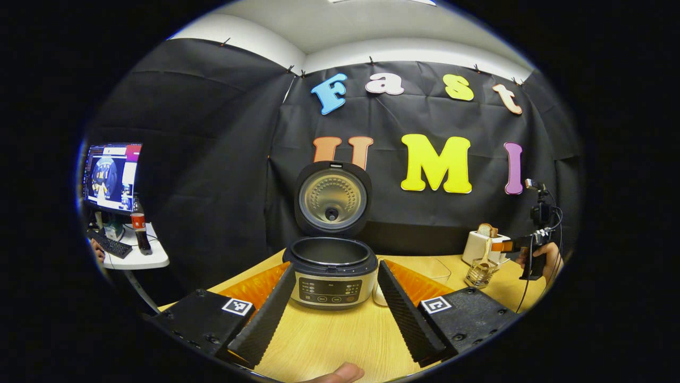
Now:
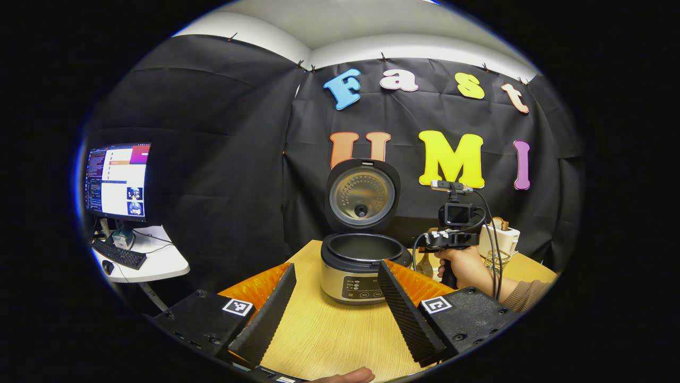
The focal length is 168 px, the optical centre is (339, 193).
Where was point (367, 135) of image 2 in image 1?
[350, 139]
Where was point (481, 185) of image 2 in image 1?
[468, 190]
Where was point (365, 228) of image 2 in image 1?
[337, 232]
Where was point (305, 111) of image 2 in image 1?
[292, 116]
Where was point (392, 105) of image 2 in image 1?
[377, 108]
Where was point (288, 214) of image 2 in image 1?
[271, 218]
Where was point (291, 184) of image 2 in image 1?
[274, 188]
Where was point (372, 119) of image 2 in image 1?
[355, 123]
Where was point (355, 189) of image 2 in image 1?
[325, 192]
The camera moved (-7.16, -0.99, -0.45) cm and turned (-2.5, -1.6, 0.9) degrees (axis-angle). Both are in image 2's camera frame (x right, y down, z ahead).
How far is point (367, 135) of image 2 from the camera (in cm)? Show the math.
In image 1: (350, 139)
Lens distortion: too large to triangulate
Estimated depth ≈ 80.8 cm
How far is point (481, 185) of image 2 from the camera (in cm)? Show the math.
In image 1: (468, 190)
Lens distortion: too large to triangulate
Estimated depth ≈ 56.7 cm
